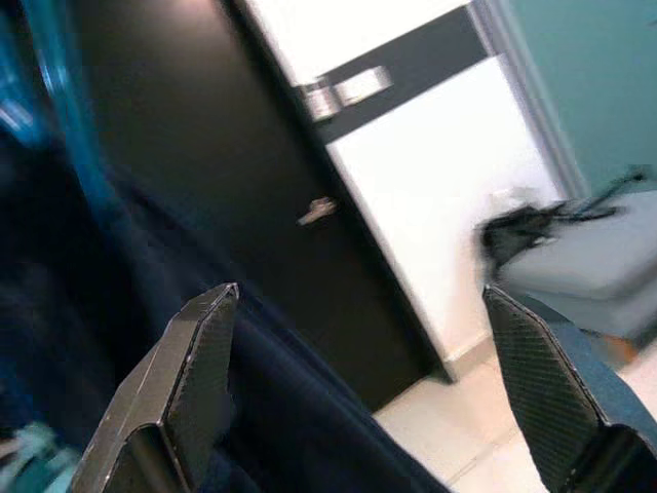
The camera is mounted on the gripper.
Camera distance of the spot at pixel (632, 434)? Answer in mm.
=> Around 66mm.
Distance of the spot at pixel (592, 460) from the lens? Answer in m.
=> Somewhere near 0.072m.
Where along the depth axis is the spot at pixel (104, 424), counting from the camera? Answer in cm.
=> Roughly 7.2cm from the viewpoint.
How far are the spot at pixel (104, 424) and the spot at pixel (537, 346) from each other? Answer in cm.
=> It's about 8.5cm.
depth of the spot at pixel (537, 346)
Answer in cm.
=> It's roughly 8.7cm from the lens.
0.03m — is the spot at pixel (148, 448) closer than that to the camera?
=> no
